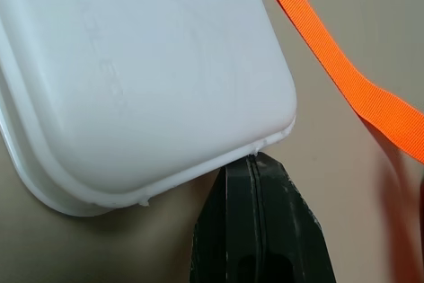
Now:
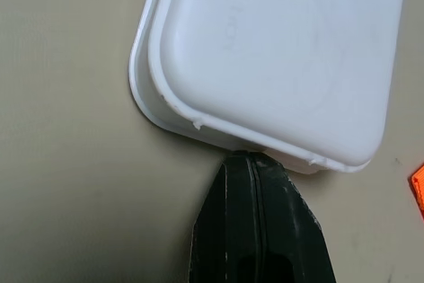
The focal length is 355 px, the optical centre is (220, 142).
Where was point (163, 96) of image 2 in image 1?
moved
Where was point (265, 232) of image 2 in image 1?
on the gripper
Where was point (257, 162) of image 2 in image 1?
on the gripper
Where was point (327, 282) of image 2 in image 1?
on the gripper
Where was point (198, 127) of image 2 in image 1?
moved
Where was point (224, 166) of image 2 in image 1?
on the gripper
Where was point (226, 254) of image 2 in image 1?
on the gripper
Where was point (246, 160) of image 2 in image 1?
on the gripper
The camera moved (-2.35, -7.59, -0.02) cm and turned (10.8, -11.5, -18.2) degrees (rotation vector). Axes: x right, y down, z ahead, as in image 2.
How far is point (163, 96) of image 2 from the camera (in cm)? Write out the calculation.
In image 1: it moved, so can't triangulate
Depth by eye ≈ 9.3 cm
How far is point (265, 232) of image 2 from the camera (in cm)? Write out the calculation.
In image 1: it moves with the camera, so can't triangulate
Depth by eye ≈ 8.5 cm
